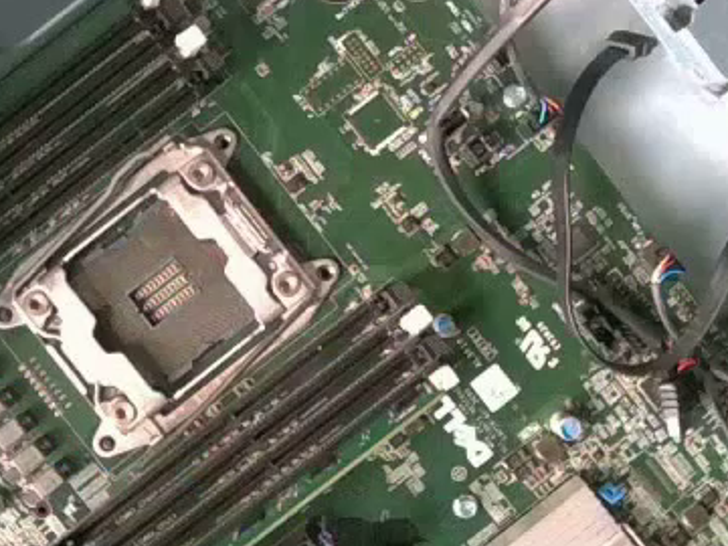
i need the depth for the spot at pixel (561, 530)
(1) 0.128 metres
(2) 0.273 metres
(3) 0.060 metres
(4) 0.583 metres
(2) 0.273 metres
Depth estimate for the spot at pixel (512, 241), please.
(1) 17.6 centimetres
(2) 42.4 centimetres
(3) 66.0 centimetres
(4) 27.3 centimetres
(4) 27.3 centimetres
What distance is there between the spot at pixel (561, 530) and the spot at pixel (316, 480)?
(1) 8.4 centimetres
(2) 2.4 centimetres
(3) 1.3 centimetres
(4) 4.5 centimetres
(1) 8.4 centimetres
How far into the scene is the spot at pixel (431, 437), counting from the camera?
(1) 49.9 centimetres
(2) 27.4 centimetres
(2) 27.4 centimetres
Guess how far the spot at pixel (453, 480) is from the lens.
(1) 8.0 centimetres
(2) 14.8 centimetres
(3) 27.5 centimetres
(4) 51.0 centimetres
(3) 27.5 centimetres
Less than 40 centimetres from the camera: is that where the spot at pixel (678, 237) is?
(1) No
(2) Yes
(2) Yes
